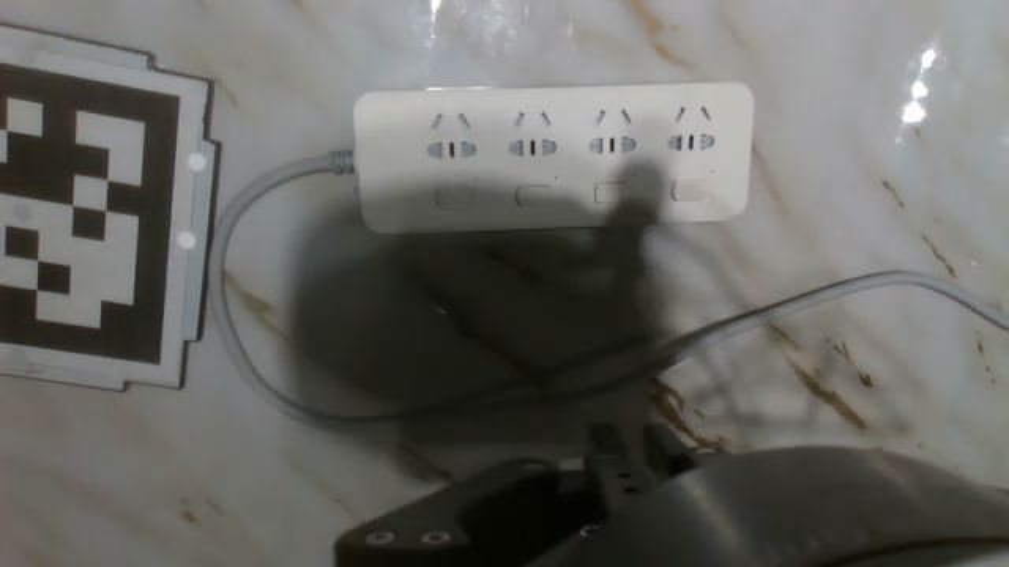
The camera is 403mm above the work surface.
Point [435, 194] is 29mm above the work surface.
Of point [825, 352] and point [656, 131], point [656, 131] is higher.
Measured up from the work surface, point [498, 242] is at 0mm.
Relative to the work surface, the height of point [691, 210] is 28mm.
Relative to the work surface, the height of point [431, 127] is 29mm.
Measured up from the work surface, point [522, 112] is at 29mm.
